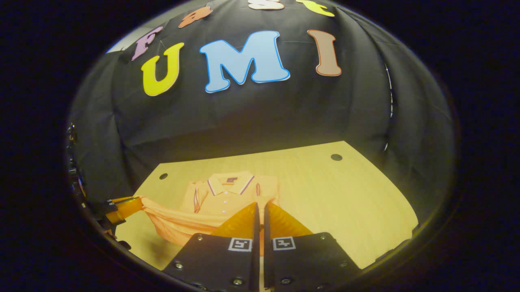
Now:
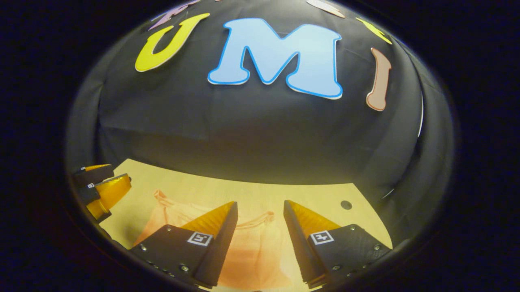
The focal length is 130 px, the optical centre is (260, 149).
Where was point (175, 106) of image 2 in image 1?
[190, 113]
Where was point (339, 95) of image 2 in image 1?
[288, 76]
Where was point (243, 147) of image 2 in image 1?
[241, 127]
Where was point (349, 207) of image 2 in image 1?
[339, 158]
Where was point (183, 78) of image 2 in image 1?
[189, 94]
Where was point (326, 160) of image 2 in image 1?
[305, 123]
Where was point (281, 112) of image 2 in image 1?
[256, 99]
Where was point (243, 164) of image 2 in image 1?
[245, 139]
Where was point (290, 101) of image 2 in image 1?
[259, 90]
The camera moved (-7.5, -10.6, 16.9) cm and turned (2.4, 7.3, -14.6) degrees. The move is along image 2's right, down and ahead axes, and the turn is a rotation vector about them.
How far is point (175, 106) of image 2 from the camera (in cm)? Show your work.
In image 1: (190, 113)
Lens distortion: too large to triangulate
Estimated depth ≈ 29.4 cm
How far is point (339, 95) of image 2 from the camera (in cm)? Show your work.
In image 1: (288, 76)
Lens distortion: too large to triangulate
Estimated depth ≈ 28.2 cm
